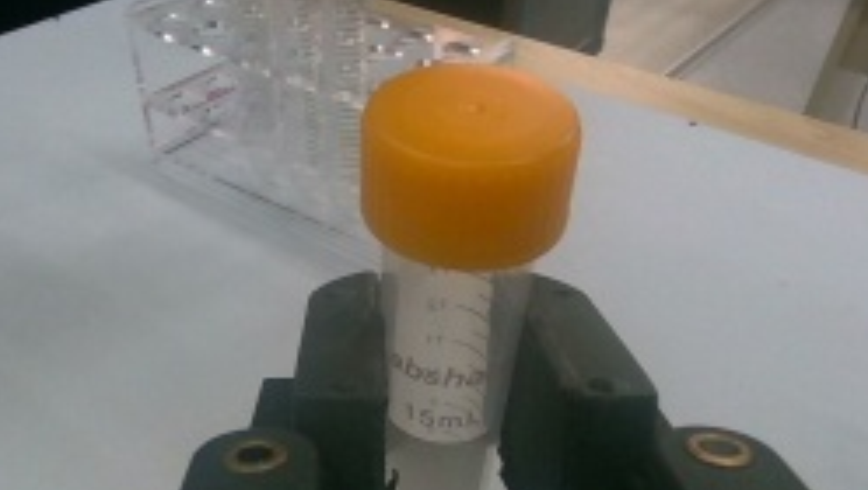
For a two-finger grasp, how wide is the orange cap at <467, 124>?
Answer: 0.018 m
